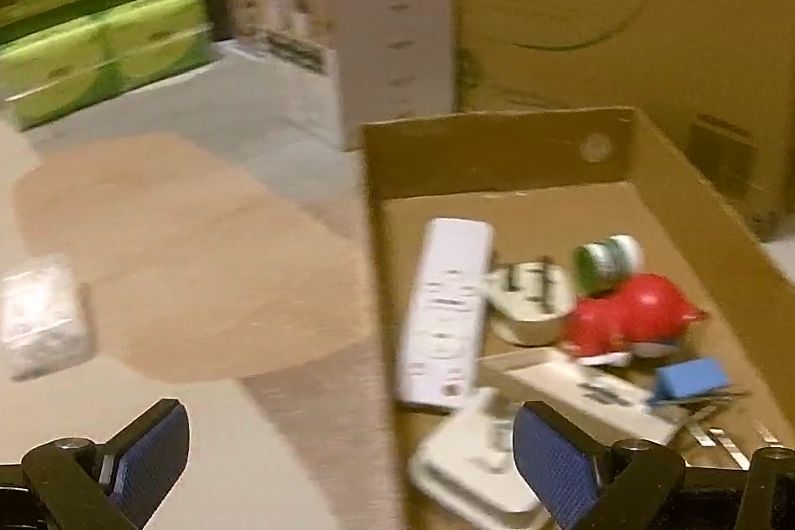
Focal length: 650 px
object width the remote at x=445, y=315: 4 cm
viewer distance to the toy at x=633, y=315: 31 cm
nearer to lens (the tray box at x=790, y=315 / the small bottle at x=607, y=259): the tray box
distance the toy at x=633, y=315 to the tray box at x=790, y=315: 9 cm
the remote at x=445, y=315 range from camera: 35 cm
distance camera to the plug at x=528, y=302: 35 cm
